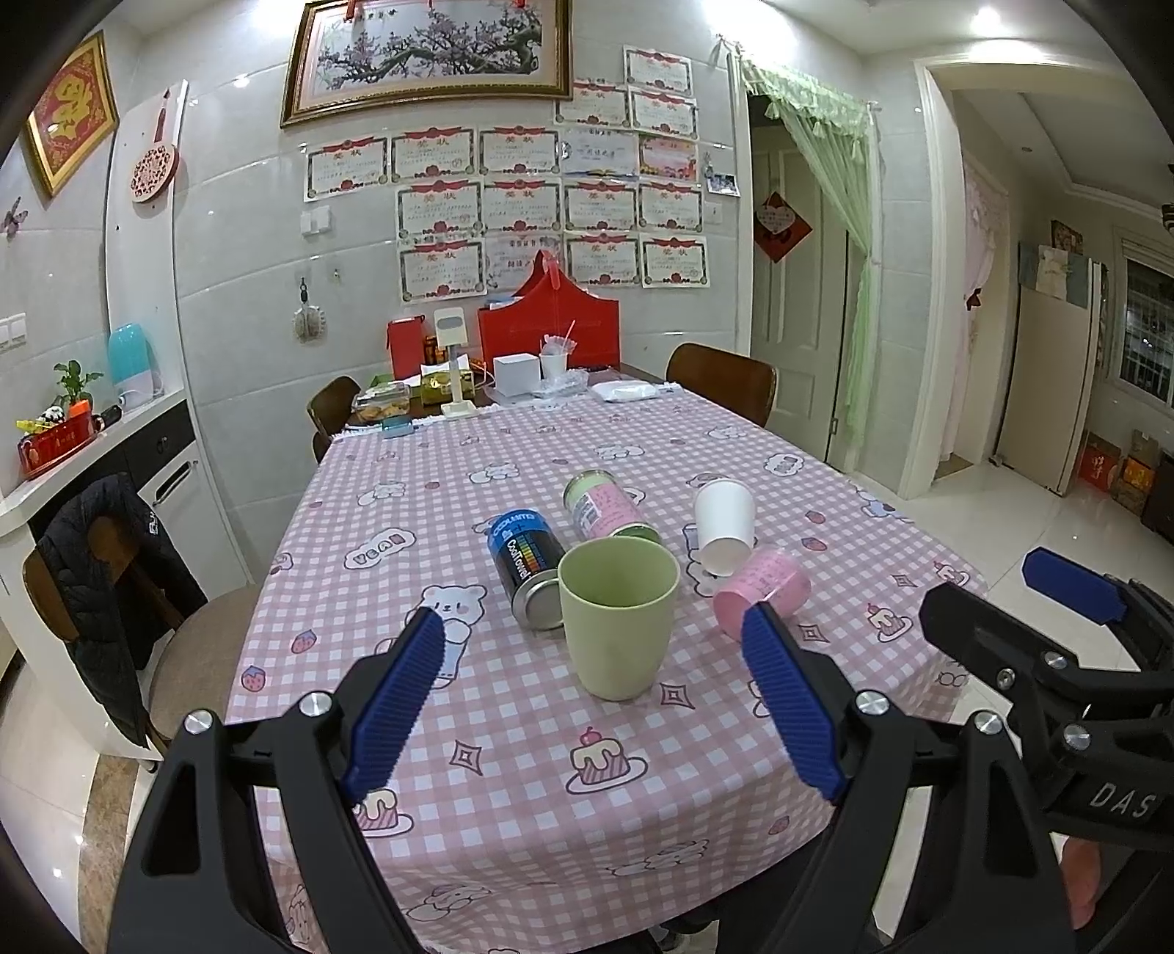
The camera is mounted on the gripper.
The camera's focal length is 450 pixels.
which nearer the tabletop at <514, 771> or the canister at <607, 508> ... tabletop
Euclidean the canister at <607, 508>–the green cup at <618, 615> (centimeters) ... 18.8
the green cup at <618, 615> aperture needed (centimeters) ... 7.1
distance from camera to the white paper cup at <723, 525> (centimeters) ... 42.6
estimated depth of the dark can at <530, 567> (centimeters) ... 36.0
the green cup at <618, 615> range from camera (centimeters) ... 25.8
